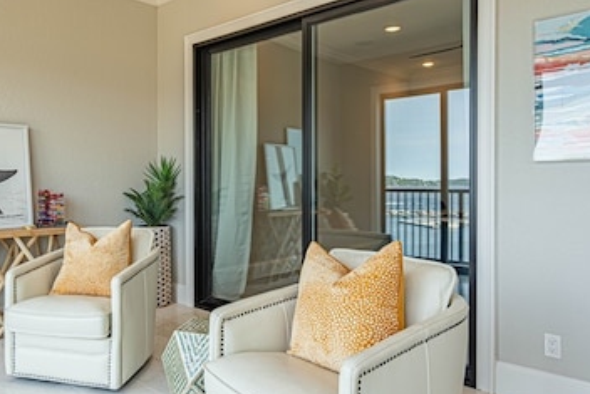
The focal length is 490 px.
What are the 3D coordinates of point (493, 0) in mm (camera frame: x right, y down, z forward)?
(1005, -1028, 2757)

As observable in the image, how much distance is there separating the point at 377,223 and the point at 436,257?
0.41 metres

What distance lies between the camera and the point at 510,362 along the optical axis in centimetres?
279

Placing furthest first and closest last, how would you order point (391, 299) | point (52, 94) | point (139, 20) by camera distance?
point (139, 20)
point (52, 94)
point (391, 299)

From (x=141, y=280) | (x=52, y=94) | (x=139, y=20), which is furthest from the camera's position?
(x=139, y=20)

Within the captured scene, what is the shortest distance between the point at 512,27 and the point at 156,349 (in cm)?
280

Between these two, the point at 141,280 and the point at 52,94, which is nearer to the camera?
the point at 141,280

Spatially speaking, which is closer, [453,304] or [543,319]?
[453,304]

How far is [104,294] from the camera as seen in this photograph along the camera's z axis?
8.88 ft

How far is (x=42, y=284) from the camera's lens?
9.00ft

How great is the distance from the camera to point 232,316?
1.91 meters

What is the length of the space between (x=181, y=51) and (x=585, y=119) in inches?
122

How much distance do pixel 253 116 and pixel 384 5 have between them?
135cm

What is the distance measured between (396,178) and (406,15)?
100cm

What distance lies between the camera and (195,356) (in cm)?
233

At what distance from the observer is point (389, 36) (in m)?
3.22

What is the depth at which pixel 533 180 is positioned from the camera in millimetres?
2694

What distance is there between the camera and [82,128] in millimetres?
3893

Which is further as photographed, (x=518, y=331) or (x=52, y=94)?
(x=52, y=94)

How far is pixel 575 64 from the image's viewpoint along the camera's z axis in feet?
8.37

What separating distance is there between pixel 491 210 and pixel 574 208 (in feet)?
1.14

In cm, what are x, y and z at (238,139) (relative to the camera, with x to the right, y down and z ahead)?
(-50, -49, 413)

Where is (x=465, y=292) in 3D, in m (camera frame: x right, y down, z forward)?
(0.91, 0.53, 2.96)
